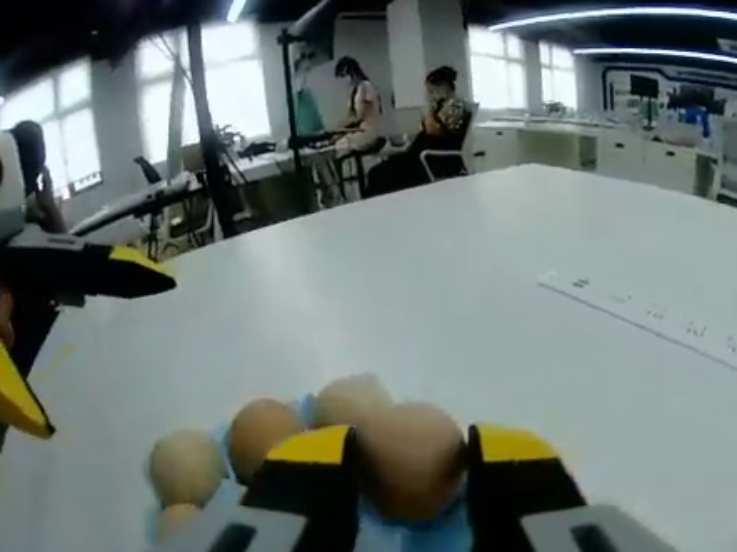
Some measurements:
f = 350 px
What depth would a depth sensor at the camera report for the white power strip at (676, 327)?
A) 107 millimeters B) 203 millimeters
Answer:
B
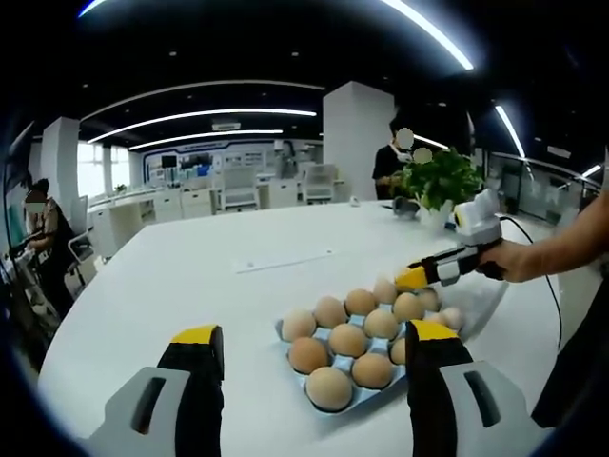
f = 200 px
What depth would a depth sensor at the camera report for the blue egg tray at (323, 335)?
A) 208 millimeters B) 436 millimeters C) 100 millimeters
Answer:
A
